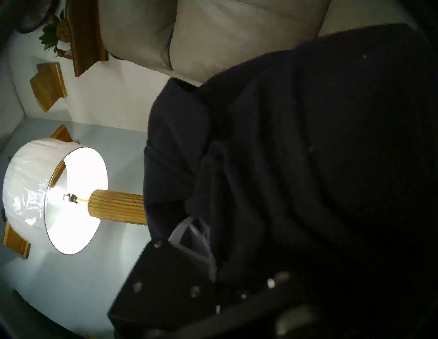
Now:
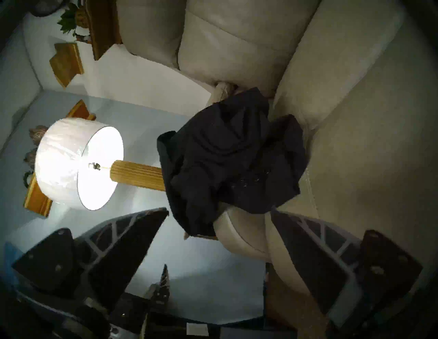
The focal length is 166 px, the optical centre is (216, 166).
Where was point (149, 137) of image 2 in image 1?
[138, 164]
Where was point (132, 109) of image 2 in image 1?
[120, 134]
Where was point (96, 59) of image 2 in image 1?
[77, 75]
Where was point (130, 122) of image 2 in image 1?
[117, 148]
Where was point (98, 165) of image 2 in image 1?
[74, 197]
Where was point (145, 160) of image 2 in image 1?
[135, 190]
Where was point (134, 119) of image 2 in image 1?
[122, 144]
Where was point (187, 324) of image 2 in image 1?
out of view
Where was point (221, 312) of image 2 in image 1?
out of view
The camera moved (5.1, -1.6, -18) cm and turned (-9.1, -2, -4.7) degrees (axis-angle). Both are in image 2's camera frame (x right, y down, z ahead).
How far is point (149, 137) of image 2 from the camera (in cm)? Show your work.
Match in image 1: (138, 164)
Lens distortion: small
Corrected for the turn = (138, 164) rotated by (9.1, 2, 4.7) degrees = (145, 131)
Shift in y = 131 − 137 = -6 px, too small to triangulate
Depth ≈ 139.2 cm
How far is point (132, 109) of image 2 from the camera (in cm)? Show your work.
Match in image 1: (120, 134)
Lens distortion: too large to triangulate
Depth ≈ 149.1 cm
